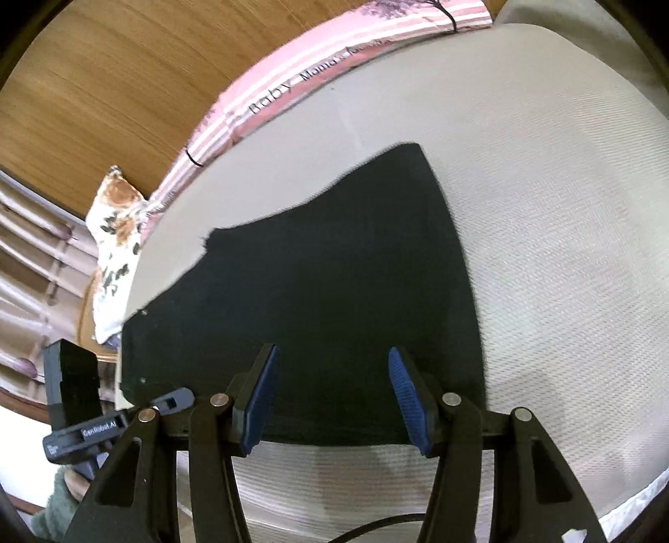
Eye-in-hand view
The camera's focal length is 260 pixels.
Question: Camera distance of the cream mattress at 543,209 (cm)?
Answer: 12.3 cm

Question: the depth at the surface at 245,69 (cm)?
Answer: 42.9 cm

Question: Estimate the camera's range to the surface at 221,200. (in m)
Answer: 0.374 m

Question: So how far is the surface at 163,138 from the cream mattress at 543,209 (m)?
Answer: 0.864 m

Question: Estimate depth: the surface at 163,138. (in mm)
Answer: 555 mm

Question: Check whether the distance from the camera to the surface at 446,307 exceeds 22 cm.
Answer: no

